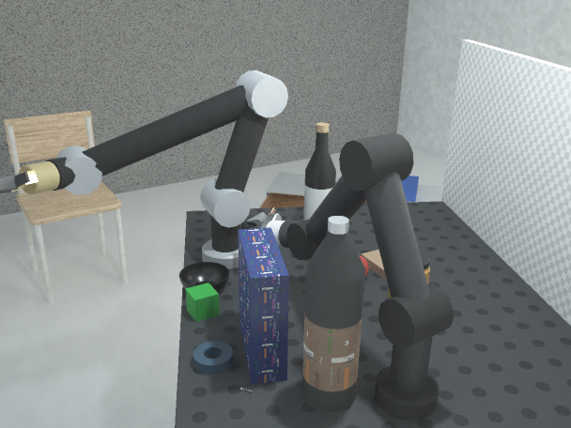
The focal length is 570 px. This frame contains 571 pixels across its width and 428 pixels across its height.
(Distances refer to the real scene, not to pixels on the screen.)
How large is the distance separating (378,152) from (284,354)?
1.210 ft

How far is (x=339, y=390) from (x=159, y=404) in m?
1.540

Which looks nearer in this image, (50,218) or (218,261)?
(218,261)

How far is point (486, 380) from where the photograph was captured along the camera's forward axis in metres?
0.977

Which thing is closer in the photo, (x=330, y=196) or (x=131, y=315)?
(x=330, y=196)

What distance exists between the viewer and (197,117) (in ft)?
4.018

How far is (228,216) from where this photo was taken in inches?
50.05

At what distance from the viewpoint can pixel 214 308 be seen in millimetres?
1136

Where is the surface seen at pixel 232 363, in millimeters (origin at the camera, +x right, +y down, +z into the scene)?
(-93, 262, 1010)

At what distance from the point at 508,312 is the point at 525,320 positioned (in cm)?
3.8

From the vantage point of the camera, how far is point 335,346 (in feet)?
2.805

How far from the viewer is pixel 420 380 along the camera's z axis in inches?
34.83

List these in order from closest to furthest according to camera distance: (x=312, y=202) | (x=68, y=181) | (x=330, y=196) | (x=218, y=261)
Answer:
1. (x=330, y=196)
2. (x=68, y=181)
3. (x=218, y=261)
4. (x=312, y=202)

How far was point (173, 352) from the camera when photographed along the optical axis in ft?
8.324

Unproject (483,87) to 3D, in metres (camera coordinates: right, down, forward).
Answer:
(0.500, -0.319, 1.444)

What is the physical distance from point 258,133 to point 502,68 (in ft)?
1.975

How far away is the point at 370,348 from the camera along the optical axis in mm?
1055

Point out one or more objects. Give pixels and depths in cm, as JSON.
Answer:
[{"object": "bowl", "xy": [205, 275], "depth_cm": 126.8}, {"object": "cube", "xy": [202, 301], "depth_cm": 111.6}, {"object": "bottle", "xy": [332, 320], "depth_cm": 83.7}]
